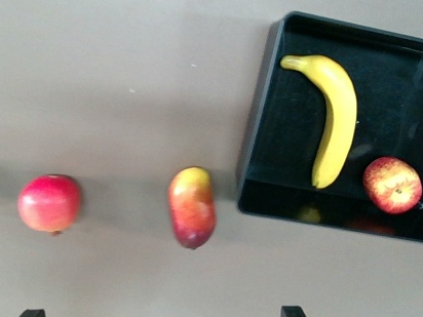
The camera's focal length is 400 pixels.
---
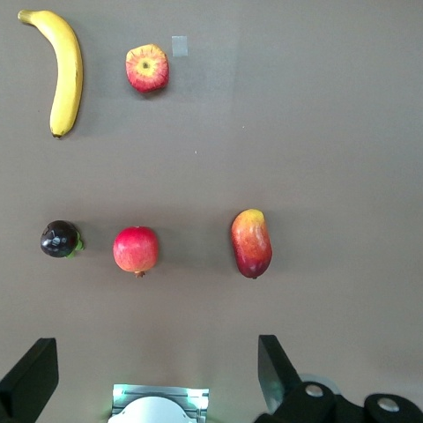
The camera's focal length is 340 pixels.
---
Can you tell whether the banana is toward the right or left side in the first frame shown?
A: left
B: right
B
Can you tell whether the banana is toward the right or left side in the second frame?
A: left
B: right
A
